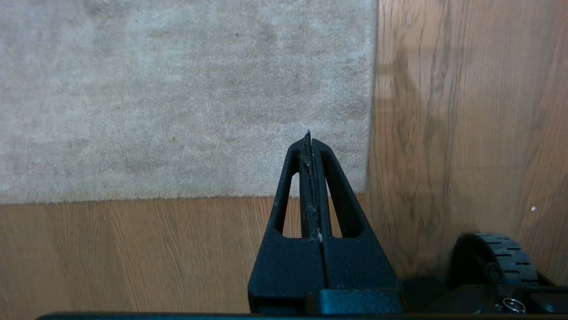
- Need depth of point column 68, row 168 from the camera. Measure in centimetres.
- 54.0 centimetres
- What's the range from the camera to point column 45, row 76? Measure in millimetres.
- 487 millimetres
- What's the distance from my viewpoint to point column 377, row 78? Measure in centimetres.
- 48.1 centimetres
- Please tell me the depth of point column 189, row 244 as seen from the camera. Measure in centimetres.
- 57.4 centimetres
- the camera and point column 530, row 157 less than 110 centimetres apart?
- Yes
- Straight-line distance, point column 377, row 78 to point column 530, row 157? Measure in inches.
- 12.3 inches
